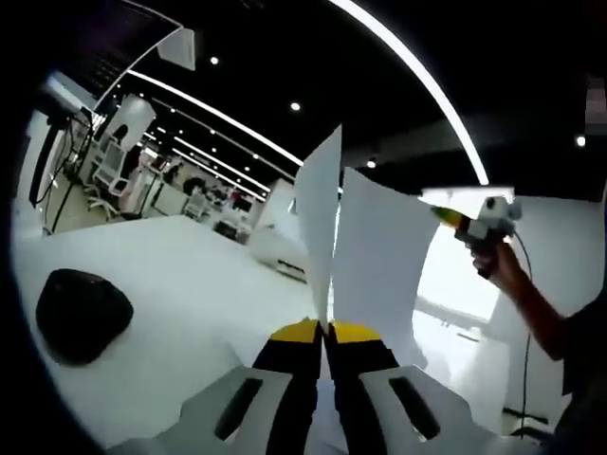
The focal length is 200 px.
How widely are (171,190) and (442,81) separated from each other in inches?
240.56

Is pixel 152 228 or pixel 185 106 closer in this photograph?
pixel 152 228

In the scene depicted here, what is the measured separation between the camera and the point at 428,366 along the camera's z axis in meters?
0.290

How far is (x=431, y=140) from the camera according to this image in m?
2.399

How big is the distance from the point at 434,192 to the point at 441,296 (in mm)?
1793

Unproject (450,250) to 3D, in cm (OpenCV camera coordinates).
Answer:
(182.0, 31.9, 238.3)

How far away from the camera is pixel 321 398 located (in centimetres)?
13.4

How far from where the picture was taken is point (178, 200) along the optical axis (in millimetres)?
4380

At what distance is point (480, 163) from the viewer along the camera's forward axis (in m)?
1.627

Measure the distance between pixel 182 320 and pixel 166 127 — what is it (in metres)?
7.251

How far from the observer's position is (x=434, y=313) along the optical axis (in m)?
2.108

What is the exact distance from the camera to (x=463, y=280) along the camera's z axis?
202.2cm

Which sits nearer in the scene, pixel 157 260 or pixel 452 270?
pixel 157 260

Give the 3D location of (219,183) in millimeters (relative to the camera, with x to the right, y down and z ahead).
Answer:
(-3154, -1392, 5565)

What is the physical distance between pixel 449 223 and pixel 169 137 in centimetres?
732.5

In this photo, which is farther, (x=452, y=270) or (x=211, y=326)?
(x=452, y=270)

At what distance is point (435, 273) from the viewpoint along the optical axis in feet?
7.903
